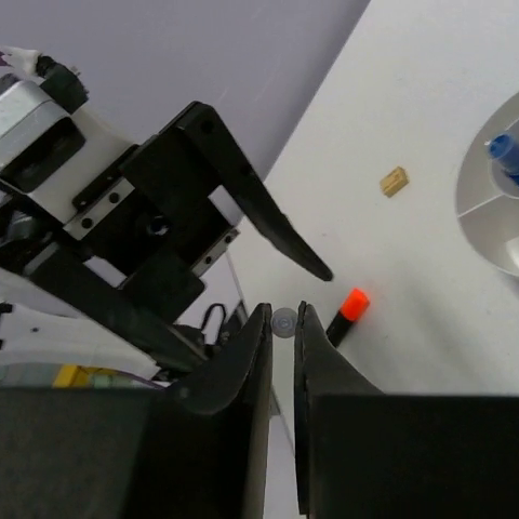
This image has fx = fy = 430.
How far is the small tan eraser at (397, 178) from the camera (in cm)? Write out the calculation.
True span ≈ 3.4 cm
Opposite edges: (383, 190), (406, 172)
Apparent span = sqrt((406 - 383)^2 + (190 - 172)^2) = 29 px
Depth = focal length * true span / apparent span = 430 * 3.4 / 29 = 50.4 cm
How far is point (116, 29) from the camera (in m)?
0.625
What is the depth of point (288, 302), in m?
0.645
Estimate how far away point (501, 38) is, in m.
0.452
